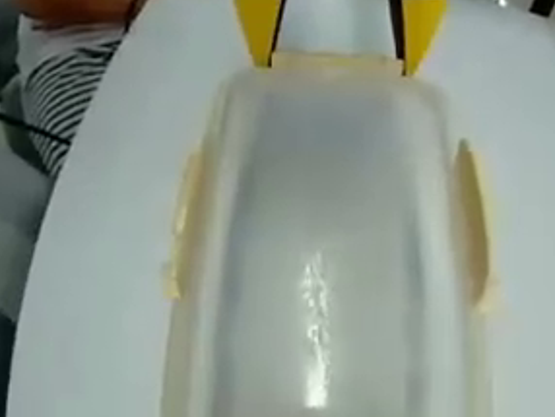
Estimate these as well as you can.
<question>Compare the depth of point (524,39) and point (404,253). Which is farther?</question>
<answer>That's point (524,39).</answer>
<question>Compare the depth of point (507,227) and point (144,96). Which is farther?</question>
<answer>That's point (144,96).</answer>
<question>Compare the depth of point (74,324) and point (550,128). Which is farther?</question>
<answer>That's point (550,128).</answer>
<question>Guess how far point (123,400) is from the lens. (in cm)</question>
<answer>It's about 19.7 centimeters away.</answer>
